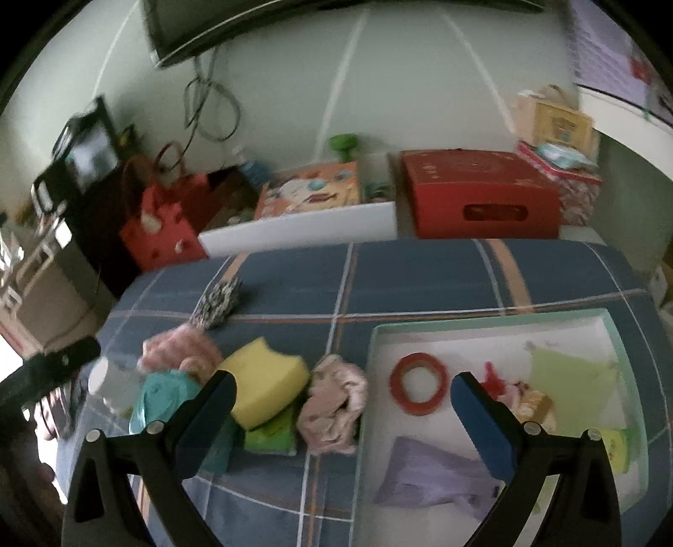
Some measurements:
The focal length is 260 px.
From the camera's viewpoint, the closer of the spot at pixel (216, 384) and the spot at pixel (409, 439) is the spot at pixel (216, 384).
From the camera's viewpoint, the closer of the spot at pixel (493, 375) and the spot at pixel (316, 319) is the spot at pixel (493, 375).
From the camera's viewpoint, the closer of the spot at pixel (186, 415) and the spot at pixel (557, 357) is the spot at pixel (186, 415).
